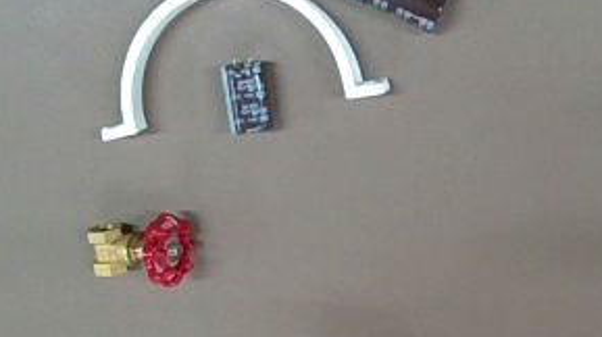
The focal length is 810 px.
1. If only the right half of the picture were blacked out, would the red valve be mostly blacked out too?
No
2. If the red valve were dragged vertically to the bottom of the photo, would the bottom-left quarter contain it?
Yes
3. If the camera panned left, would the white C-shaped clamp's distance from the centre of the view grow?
No
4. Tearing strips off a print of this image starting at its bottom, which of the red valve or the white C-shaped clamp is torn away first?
The red valve
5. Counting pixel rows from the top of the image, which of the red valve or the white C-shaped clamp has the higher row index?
The red valve
